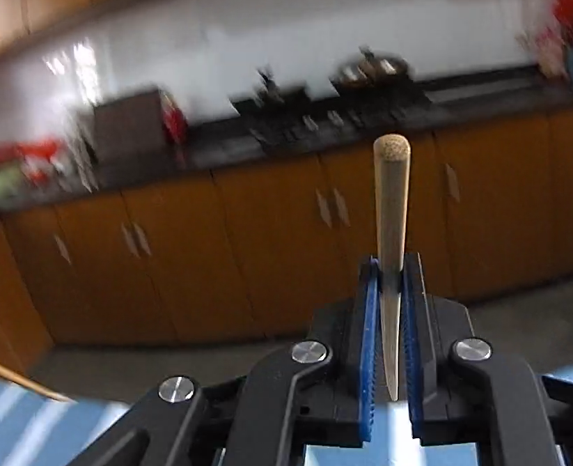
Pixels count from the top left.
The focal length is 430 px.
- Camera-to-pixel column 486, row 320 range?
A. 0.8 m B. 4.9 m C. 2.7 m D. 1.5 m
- D
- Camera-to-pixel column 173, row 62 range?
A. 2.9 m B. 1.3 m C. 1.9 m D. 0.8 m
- C
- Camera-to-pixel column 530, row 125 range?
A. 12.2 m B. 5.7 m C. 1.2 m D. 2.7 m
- C
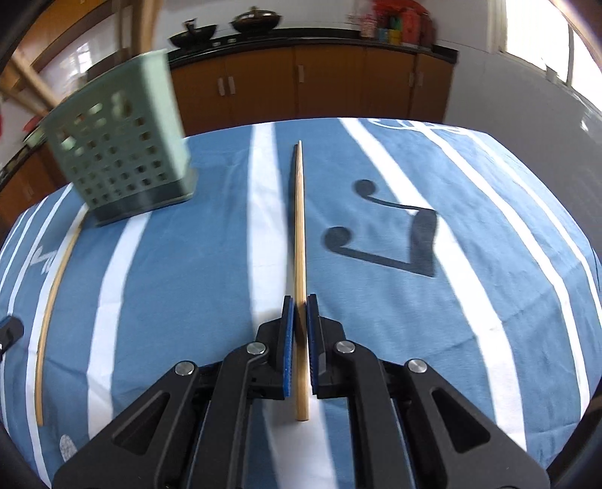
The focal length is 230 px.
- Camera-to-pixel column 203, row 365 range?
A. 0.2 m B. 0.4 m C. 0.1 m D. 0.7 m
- C
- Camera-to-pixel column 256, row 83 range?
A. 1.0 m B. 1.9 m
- A
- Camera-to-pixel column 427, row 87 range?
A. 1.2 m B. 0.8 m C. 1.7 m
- A
